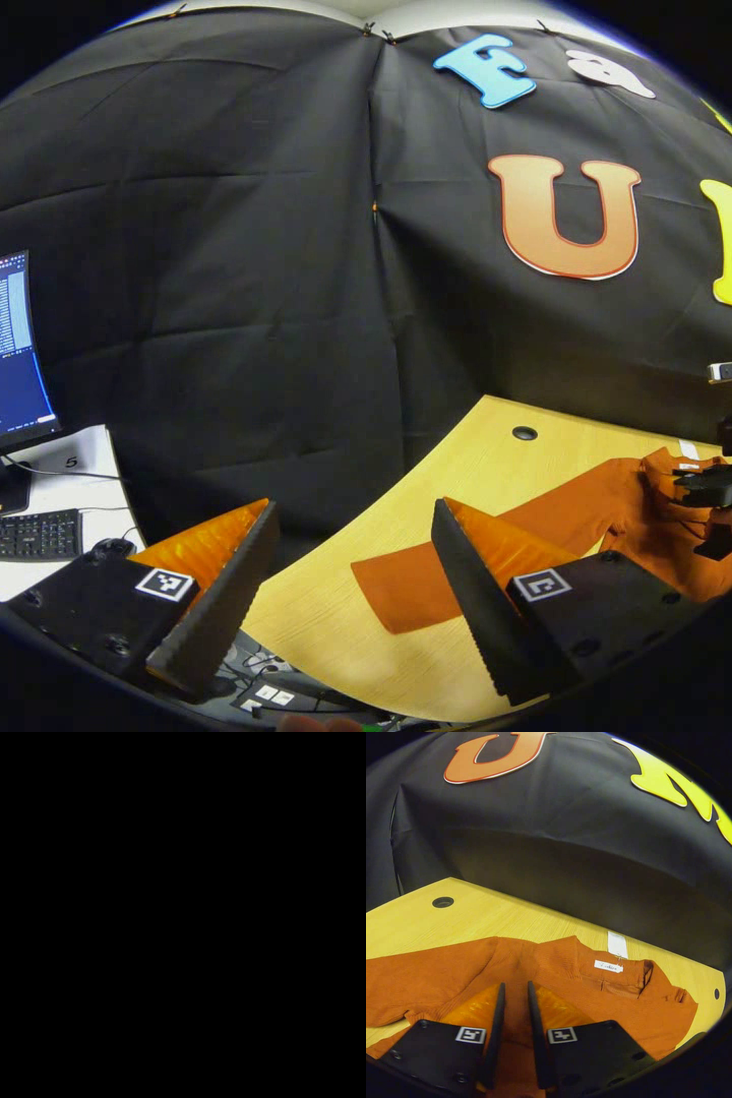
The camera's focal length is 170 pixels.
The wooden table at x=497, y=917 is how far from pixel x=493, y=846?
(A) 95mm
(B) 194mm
B
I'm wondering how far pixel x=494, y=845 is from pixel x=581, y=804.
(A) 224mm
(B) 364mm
A
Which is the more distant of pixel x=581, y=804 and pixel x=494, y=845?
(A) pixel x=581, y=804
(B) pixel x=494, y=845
B
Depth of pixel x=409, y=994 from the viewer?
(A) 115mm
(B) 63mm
A
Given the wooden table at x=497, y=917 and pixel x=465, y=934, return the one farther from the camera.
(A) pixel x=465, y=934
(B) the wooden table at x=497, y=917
B
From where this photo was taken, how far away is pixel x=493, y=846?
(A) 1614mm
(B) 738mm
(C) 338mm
C
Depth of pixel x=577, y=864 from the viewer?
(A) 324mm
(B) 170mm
A
